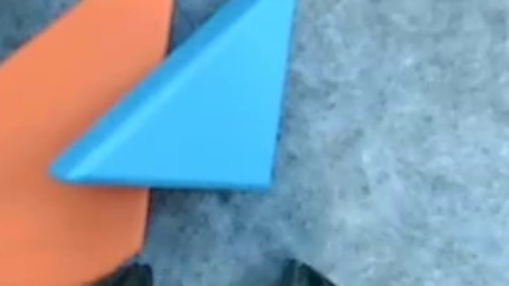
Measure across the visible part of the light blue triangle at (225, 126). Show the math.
Actual span ≈ 2.4 cm
Endpoints: (164, 60), (272, 176)
Apparent span = sqrt((272 - 164)^2 + (176 - 60)^2) = 158 px
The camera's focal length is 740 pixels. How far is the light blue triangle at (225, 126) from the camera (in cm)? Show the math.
Distance = focal length * actual span / apparent span = 740 * 2.4 / 158 = 11.2 cm
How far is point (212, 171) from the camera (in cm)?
10.6
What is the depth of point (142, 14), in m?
0.109
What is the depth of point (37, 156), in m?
0.111
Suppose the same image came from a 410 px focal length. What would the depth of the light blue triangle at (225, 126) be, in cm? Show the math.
Distance = focal length * actual span / apparent span = 410 * 2.4 / 158 = 6.2 cm
